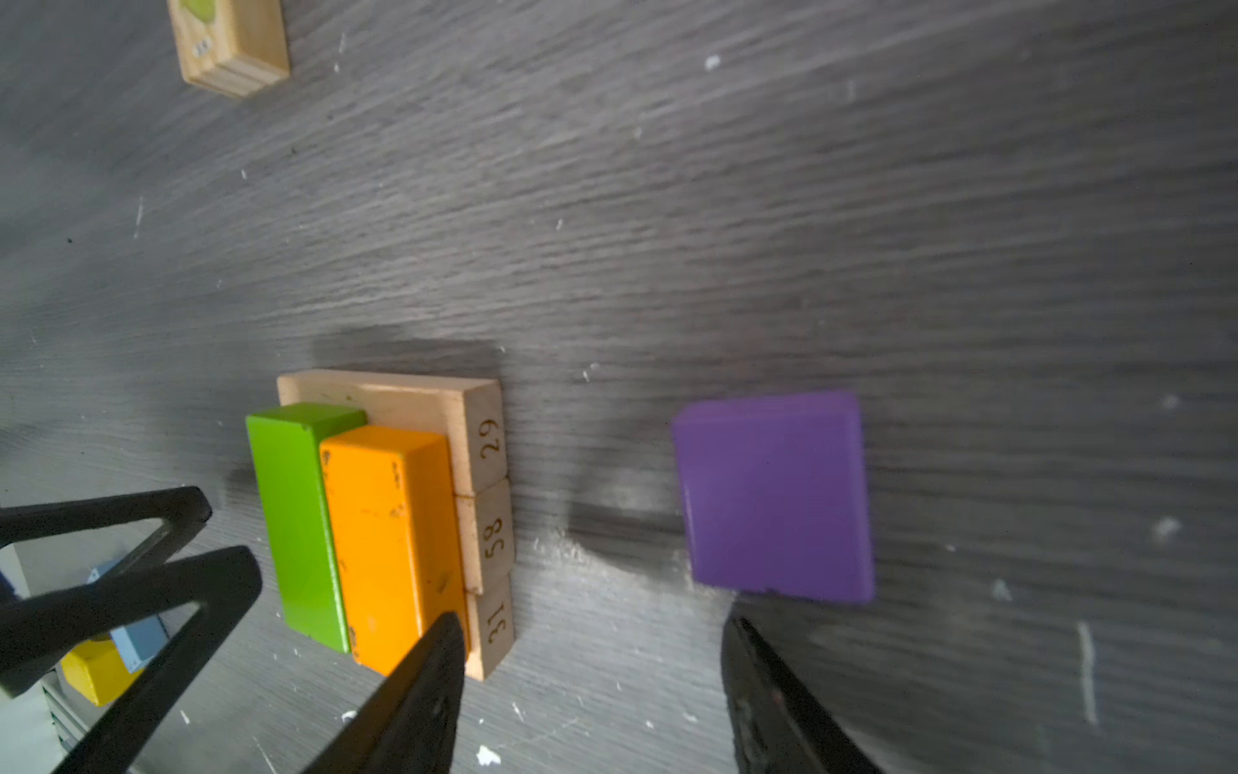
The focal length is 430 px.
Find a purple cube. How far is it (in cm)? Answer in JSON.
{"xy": [767, 455], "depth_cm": 7.2}
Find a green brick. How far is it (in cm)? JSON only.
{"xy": [290, 431], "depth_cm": 10.8}
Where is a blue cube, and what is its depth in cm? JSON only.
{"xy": [139, 640], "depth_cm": 25.7}
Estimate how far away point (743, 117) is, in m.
0.077
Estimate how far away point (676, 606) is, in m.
0.102
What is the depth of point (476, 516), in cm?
10.6
